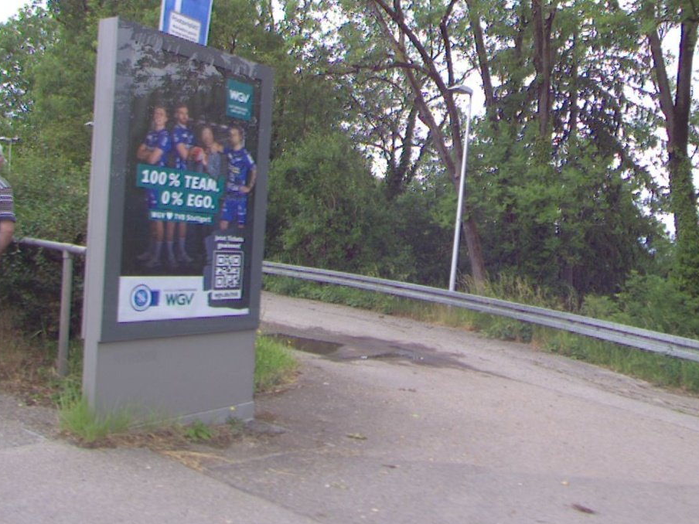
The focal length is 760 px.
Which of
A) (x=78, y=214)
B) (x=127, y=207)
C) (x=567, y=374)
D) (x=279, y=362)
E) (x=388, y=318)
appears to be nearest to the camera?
(x=127, y=207)

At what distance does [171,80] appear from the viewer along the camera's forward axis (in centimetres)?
501

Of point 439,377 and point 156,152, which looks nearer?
point 156,152

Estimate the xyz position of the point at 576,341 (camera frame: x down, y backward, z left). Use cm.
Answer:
(139, -1361, -416)

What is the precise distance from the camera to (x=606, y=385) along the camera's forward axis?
34.8 feet

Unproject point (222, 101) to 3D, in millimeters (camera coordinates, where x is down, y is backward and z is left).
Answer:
(-1072, -5406, 867)

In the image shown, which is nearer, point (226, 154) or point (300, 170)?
point (226, 154)

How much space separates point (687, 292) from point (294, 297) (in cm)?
1022

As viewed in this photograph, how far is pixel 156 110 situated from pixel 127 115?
228 mm

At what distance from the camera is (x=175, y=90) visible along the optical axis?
16.5 ft

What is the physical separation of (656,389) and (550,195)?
11.6 metres

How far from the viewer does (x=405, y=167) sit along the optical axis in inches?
1409

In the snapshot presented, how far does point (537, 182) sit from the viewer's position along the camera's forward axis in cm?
2367

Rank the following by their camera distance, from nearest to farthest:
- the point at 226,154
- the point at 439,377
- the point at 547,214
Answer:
the point at 226,154 < the point at 439,377 < the point at 547,214

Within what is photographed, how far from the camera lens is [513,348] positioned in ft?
45.9

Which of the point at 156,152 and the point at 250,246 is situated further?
the point at 250,246

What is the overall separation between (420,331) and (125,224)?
36.2 feet

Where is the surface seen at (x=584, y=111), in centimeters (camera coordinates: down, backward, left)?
(-739, -3767, -1195)

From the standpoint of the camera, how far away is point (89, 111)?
3882 centimetres

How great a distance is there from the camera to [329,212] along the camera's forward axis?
22261 mm

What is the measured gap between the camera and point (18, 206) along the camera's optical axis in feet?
18.5

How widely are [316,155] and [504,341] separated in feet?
32.7

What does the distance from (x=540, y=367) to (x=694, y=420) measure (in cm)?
345
